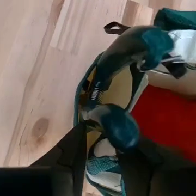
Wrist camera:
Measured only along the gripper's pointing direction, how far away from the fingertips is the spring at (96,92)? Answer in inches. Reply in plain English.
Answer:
The approach depth from the fingertips to the spring at (96,92) is about 0.3 in.
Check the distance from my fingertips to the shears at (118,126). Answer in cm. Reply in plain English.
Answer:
The gap from the gripper tips to the shears at (118,126) is around 3.0 cm.
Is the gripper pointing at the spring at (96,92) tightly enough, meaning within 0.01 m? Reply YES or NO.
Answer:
NO
